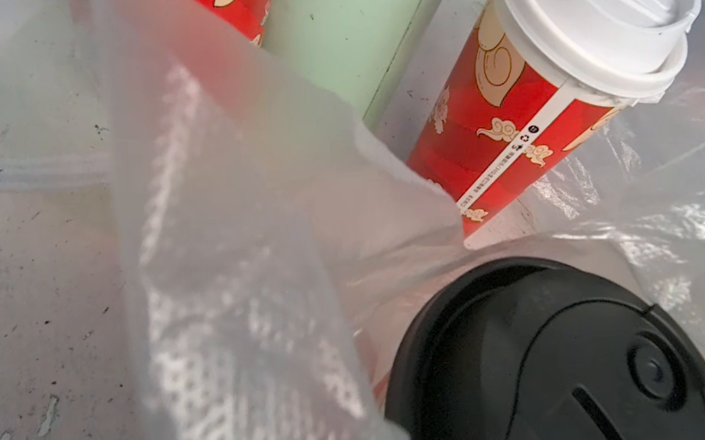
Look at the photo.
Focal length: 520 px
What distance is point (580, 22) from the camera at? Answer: Roughly 196 millimeters.
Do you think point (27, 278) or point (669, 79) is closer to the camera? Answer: Point (669, 79).
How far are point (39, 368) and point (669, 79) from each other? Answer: Roughly 304 millimeters.
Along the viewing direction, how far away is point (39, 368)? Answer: Roughly 254 millimeters.
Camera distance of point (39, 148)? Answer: Roughly 300 millimeters.
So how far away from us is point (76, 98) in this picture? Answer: Roughly 320 millimeters.
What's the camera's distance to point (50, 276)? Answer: Roughly 273 millimeters.
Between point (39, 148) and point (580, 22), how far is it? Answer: Roughly 278 millimeters.
